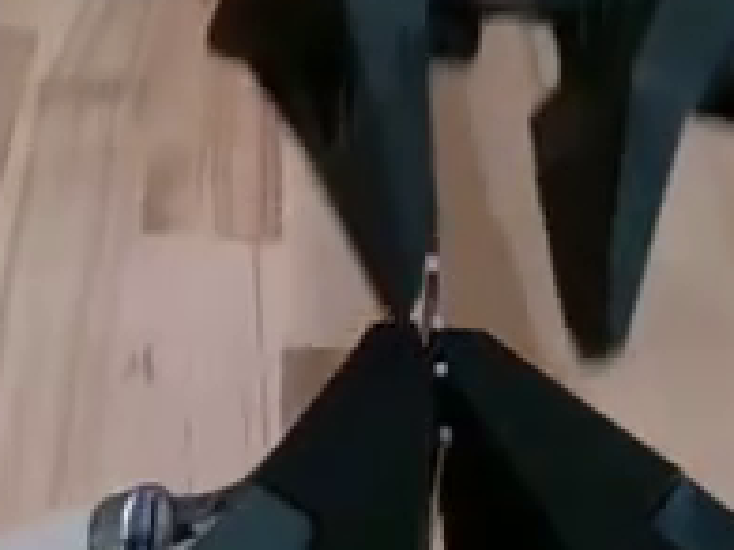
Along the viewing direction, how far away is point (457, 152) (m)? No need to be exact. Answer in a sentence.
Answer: In this image, the depth of point (457, 152) is roughly 0.42 meters.
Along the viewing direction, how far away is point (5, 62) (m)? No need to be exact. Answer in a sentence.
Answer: In this image, the depth of point (5, 62) is roughly 0.41 meters.
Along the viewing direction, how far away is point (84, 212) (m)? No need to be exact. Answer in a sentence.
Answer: In this image, the depth of point (84, 212) is roughly 0.37 meters.
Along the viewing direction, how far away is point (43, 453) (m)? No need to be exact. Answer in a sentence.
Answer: In this image, the depth of point (43, 453) is roughly 0.32 meters.
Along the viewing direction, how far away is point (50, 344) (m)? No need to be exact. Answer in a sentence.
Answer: In this image, the depth of point (50, 344) is roughly 0.34 meters.
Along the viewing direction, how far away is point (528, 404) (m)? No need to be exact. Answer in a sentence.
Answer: In this image, the depth of point (528, 404) is roughly 0.09 meters.
